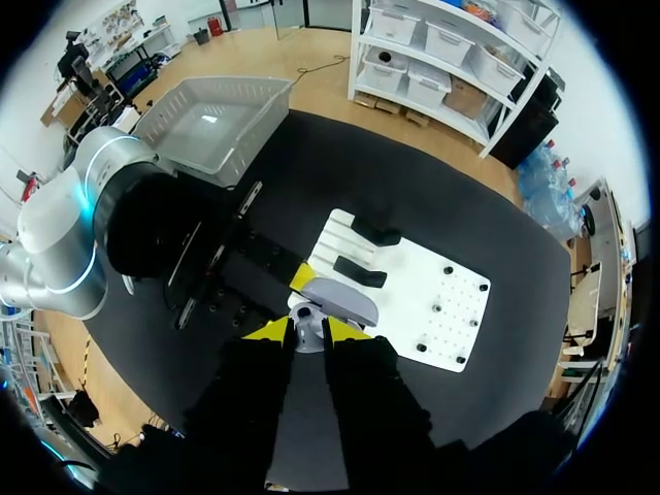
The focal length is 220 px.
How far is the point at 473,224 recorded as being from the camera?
1.023ft

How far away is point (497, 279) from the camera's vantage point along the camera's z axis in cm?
28.0

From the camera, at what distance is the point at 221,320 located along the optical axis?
28.1cm

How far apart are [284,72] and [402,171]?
1998 mm

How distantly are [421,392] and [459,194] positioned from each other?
340mm

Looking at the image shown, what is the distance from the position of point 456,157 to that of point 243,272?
160.1 cm

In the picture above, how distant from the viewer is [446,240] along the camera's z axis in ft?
1.00

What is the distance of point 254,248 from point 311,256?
0.523 ft

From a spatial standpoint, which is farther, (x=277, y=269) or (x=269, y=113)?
(x=269, y=113)

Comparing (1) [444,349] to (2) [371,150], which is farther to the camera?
(2) [371,150]

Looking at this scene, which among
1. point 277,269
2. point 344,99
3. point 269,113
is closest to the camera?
point 277,269

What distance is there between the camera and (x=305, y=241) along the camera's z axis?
31.3 centimetres

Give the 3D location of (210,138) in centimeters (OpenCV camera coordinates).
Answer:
(-22.6, -21.8, 39.0)

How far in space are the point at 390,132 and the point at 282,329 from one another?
1562 mm

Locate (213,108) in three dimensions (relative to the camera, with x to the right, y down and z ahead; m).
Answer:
(-0.253, -0.325, 0.421)

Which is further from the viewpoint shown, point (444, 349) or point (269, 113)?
point (269, 113)

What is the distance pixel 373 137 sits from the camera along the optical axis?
0.37 meters

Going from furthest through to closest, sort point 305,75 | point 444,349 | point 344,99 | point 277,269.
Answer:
point 305,75 → point 344,99 → point 444,349 → point 277,269

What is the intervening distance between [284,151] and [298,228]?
0.501 ft

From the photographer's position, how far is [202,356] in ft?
0.86

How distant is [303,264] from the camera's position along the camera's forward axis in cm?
13.7

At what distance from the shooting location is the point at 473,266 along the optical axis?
11.42 inches

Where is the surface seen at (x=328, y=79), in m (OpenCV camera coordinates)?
(0.102, -1.421, 1.542)
